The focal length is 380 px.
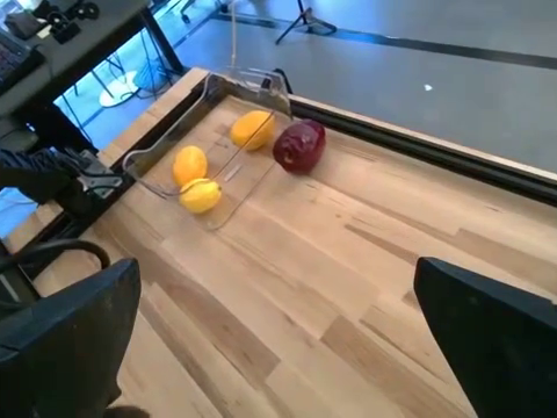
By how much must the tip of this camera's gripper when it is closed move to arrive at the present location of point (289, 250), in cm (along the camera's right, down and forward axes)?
(1.2, 3.7, 40.0)

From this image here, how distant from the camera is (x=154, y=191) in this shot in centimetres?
66.8

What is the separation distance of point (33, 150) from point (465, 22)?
2.13 m

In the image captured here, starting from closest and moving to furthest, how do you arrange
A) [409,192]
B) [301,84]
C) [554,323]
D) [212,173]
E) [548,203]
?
[554,323] < [548,203] < [409,192] < [212,173] < [301,84]

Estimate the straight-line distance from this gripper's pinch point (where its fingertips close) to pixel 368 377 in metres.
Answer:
0.33

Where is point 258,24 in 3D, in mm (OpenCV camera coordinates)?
(-155, -1359, 2768)

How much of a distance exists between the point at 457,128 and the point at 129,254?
1506 millimetres

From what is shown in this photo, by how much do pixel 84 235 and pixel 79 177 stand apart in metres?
0.11

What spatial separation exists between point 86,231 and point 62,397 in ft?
2.23

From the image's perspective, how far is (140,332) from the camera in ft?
1.66

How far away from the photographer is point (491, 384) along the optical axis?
0.08 metres

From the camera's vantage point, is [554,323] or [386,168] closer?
[554,323]

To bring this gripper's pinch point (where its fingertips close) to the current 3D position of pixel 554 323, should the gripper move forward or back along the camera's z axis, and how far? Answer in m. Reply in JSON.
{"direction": "back", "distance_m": 0.038}

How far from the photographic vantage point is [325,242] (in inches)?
19.68

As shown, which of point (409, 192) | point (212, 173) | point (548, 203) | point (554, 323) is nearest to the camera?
point (554, 323)

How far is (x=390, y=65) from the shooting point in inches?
79.66

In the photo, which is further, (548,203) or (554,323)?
(548,203)

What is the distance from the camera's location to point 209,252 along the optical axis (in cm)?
55.0

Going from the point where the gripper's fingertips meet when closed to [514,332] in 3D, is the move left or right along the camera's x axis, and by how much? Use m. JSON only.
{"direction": "right", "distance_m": 0.044}

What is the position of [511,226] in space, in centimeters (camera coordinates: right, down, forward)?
(25.7, 2.0, 43.7)

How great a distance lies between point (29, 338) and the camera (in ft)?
0.20

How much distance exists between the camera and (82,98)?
113.50 inches

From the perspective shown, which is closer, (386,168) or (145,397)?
(145,397)

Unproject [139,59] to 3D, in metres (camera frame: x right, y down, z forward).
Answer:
(-1.113, -1.194, 2.925)

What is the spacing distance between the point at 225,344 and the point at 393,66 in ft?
6.27

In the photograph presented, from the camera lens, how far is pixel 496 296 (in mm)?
83

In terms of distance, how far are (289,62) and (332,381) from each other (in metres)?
2.23
